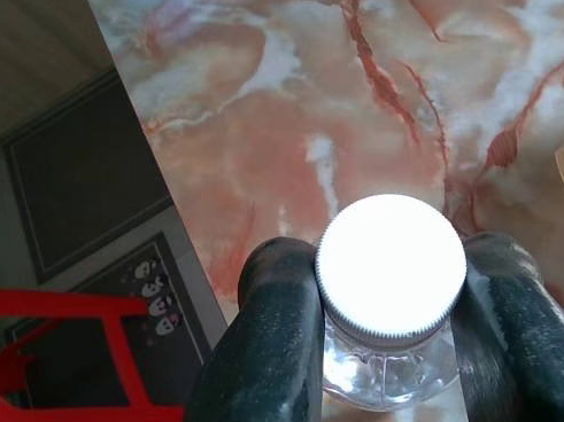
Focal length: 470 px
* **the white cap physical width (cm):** 3
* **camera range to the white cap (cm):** 8
